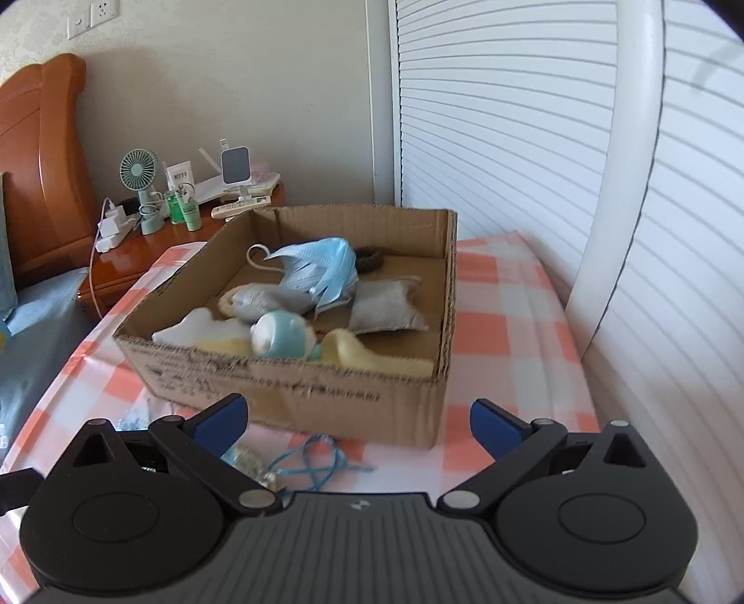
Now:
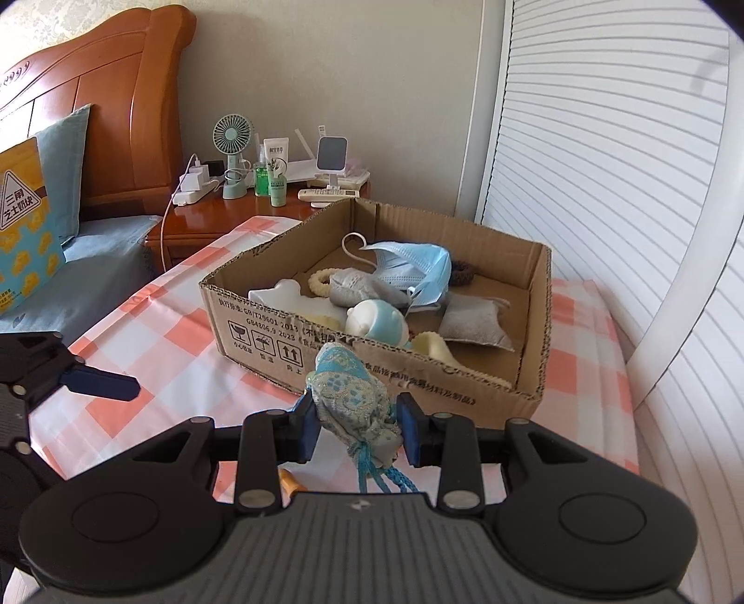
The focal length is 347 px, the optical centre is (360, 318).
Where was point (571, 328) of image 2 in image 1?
[496, 287]
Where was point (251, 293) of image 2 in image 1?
[156, 335]
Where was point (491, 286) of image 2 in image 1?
[404, 264]
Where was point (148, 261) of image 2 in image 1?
[87, 315]
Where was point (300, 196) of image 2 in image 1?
[214, 215]
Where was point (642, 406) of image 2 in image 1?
[590, 350]
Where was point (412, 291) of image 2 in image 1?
[312, 292]
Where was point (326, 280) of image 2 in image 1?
[231, 301]
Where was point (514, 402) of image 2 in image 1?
[418, 390]
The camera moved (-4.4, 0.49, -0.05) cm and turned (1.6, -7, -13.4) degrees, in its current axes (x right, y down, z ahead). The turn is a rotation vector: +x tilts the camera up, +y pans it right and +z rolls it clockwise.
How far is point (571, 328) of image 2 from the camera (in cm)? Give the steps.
Same point in image 1: (496, 287)
Lens distortion: too large to triangulate
Depth by eye ≈ 34.3 cm
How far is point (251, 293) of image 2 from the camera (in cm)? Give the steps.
Same point in image 1: (156, 335)
Lens distortion: too large to triangulate
Depth by eye ≈ 23.7 cm
